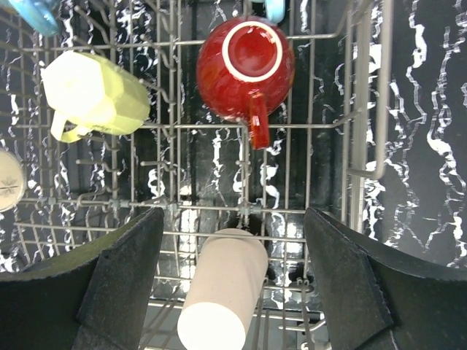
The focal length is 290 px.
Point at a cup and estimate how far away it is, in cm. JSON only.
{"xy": [245, 65], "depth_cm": 26.7}
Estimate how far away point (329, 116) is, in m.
0.380
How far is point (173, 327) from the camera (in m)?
0.440
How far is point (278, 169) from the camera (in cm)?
39.7
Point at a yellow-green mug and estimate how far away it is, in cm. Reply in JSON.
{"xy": [91, 92], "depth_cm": 27.5}
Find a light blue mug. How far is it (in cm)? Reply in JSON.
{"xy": [41, 18], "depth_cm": 32.2}
